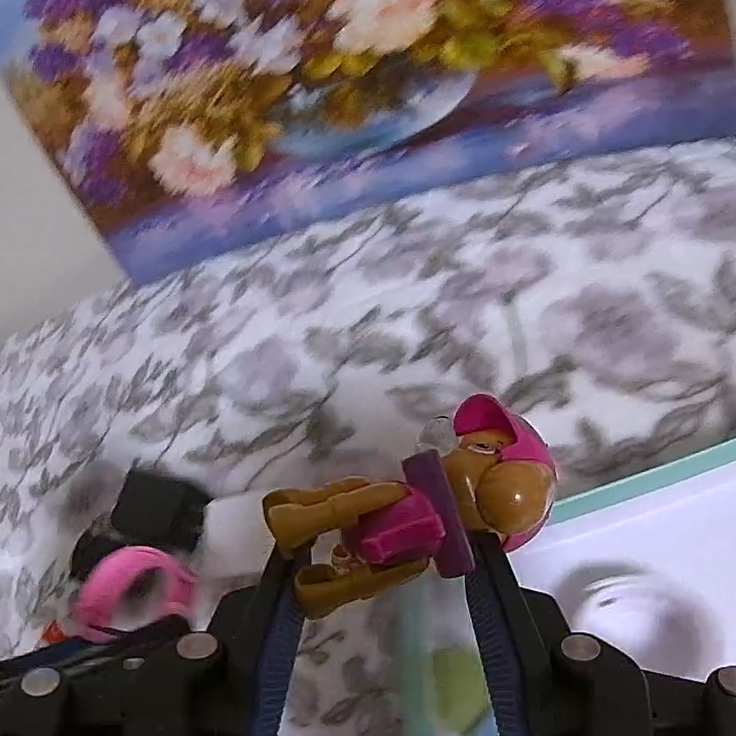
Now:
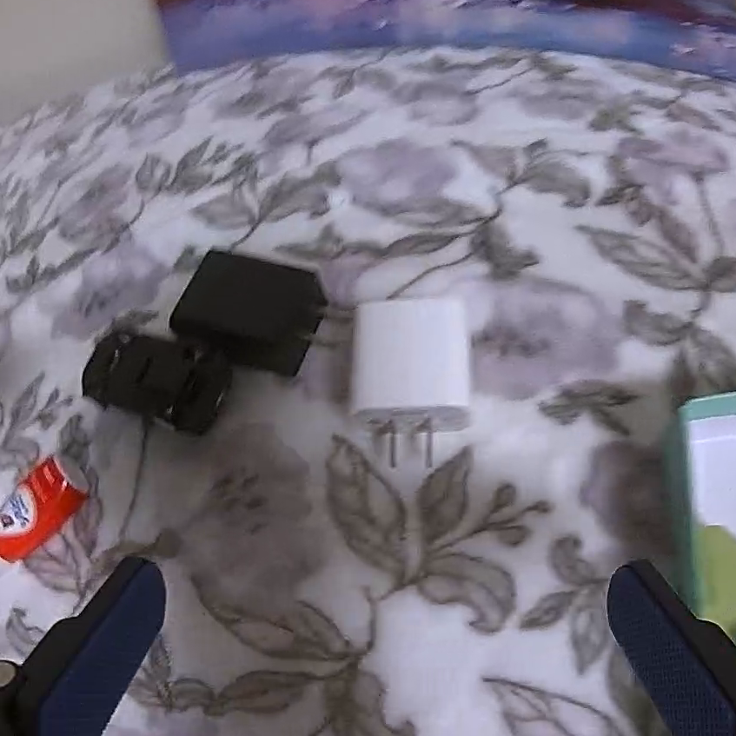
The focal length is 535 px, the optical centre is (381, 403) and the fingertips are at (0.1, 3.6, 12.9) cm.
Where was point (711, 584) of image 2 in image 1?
[443, 694]
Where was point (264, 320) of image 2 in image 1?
[159, 522]
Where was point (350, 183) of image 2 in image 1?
[228, 392]
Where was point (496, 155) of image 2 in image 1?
[326, 341]
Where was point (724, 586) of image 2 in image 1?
[460, 693]
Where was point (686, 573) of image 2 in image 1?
[405, 702]
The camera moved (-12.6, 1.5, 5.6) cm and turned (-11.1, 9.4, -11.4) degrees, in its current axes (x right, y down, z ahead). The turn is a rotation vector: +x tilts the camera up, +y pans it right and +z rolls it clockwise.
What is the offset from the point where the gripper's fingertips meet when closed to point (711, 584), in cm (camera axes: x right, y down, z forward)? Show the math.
In image 1: (443, 694)
Lens distortion: too large to triangulate
Depth by eye ≈ 13.6 cm
Right of the camera ≈ 10.2 cm
Down from the camera ≈ 5.6 cm
Offset = (right, down, depth) - fingertips = (10.2, 5.6, 13.6) - (0.1, 3.6, 12.9) = (10.1, 2.0, 0.7) cm
Between the fingers? no
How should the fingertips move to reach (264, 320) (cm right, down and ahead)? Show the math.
In image 1: (159, 522)
Lens distortion: too large to triangulate
Depth by eye ≈ 19.4 cm
Right of the camera = (x - centre x) × depth / focal length = (264 - 381) × 19.4 / 535 = -4.2 cm
Down from the camera = (y - centre y) × depth / focal length = (320 - 403) × 19.4 / 535 = -3.0 cm
Offset = (right, down, depth) - fingertips = (-4.2, -3.0, 19.4) - (0.1, 3.6, 12.9) = (-4.3, -6.6, 6.5) cm
Between the fingers? no
